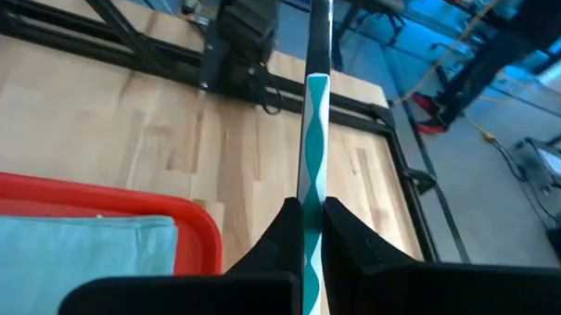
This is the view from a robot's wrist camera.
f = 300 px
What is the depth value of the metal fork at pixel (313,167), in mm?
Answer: Approximately 100mm.
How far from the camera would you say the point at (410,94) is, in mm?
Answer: I'd say 2759mm.
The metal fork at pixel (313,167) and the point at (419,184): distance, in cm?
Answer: Around 58.8cm, point to point.
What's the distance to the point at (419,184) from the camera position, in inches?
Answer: It's 24.3in away.
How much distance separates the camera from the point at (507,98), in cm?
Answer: It's about 362.7cm away.
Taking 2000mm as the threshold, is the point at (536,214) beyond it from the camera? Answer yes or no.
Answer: yes
